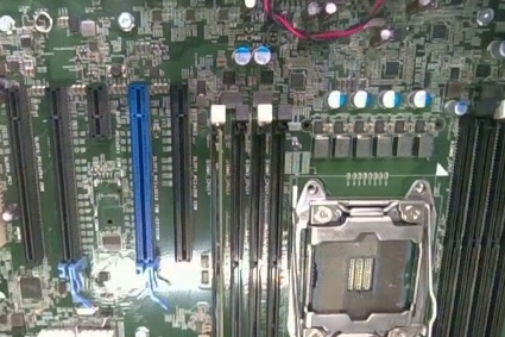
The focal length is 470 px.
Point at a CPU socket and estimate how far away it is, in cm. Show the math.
Pixel: (361, 251)
Edge pixels: (290, 269), (430, 269)
Apparent size = 430 - 290 = 140 px
Actual size: about 7.6 cm
Distance = focal length * actual size / apparent size = 470 * 7.6 / 140 = 25.5 cm
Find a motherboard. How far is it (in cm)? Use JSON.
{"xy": [206, 204], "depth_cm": 24.8}
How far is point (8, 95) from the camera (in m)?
0.227
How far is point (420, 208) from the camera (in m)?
0.242
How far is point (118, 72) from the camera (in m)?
0.228
